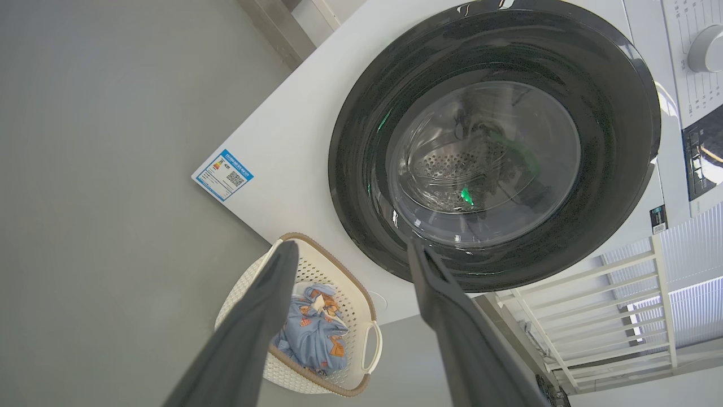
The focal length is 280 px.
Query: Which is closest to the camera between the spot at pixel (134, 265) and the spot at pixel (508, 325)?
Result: spot at pixel (134, 265)
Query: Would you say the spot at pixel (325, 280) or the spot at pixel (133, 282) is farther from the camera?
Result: spot at pixel (325, 280)
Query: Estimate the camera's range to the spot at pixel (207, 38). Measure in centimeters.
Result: 76.9
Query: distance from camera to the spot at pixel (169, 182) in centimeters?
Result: 49.8
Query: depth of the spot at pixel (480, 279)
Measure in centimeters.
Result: 51.7
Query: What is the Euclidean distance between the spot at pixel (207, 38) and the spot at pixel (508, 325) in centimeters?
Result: 204.9
